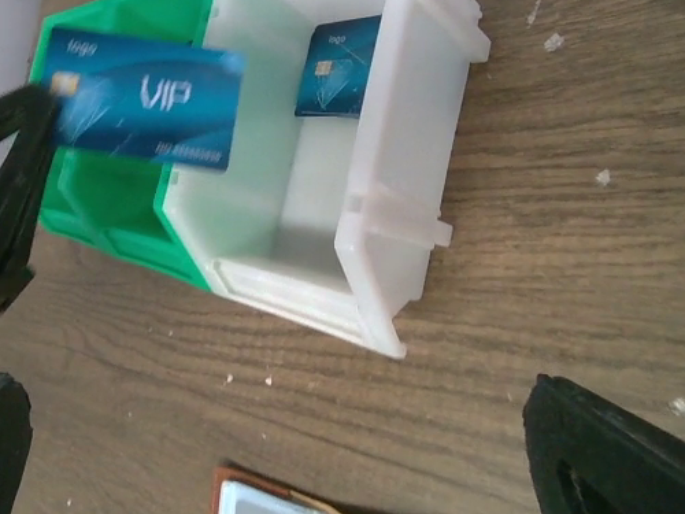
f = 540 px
What would you say the width of the blue credit card at pixel [156, 102] is?
[A] 3.3 inches
[B] 2.0 inches
[C] 0.8 inches
[D] 1.2 inches
B
Work out whether the white bin at pixel [318, 229] or the green bin at pixel [102, 200] is the more distant one.
[A] the green bin
[B] the white bin
A
What's the distance from my viewpoint to the blue credit card at pixel [156, 102]?
[A] 9.0 inches
[B] 4.2 inches
A
